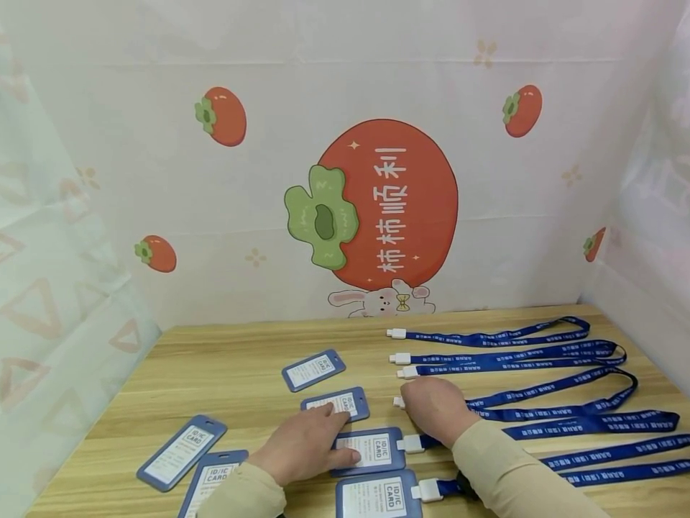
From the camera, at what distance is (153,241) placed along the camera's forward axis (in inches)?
27.80

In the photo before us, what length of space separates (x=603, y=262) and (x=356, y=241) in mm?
565

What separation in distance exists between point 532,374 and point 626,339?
0.767 feet

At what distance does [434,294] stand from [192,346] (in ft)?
1.745

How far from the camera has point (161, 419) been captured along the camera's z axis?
0.608 meters

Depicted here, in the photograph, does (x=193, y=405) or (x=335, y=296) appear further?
(x=335, y=296)

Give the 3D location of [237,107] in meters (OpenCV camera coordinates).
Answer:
(-0.164, -0.261, 0.557)

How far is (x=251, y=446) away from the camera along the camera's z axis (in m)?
0.547

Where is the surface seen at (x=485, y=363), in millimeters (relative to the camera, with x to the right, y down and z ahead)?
(273, 229, 628)

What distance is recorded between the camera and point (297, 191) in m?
0.643

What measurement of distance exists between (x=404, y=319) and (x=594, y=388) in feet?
1.294

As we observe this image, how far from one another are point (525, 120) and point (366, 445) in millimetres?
663

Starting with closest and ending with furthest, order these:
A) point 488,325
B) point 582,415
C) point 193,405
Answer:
point 582,415 < point 193,405 < point 488,325

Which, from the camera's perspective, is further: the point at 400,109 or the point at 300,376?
the point at 300,376

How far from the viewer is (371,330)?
0.748 metres

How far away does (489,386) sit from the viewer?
0.578 metres

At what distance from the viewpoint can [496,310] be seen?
0.784 m

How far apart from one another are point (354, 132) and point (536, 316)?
601 mm

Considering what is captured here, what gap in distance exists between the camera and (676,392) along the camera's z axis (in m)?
0.517

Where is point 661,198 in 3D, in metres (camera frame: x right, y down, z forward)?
(0.583, -0.125, 0.548)

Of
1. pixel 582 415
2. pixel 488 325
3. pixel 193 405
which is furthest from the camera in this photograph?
pixel 488 325

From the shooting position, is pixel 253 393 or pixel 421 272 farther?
pixel 421 272

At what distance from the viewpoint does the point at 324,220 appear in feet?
2.193
